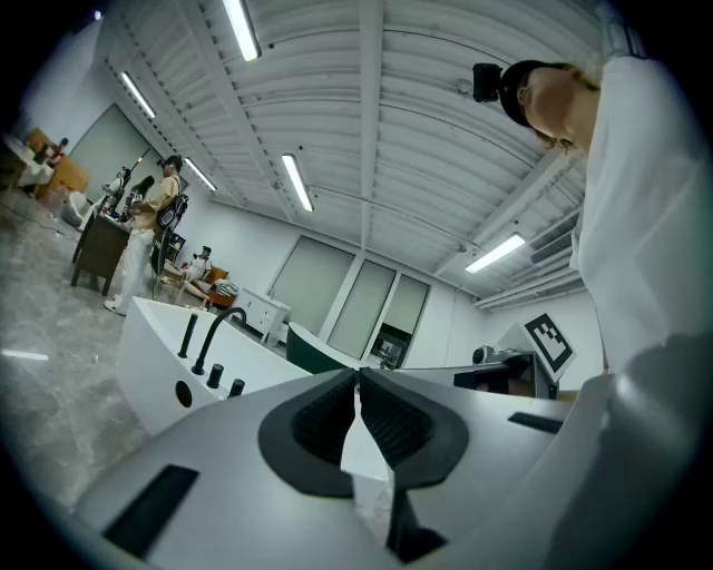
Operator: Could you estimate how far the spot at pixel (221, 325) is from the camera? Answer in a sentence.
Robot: Measured from the camera, the spot at pixel (221, 325) is 112.9 cm away.
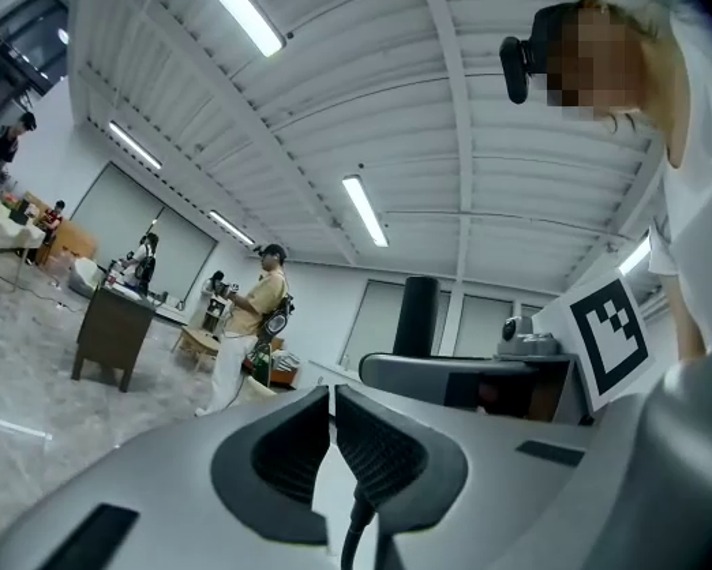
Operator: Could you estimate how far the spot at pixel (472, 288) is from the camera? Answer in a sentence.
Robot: Measured from the camera, the spot at pixel (472, 288) is 321.8 cm away.
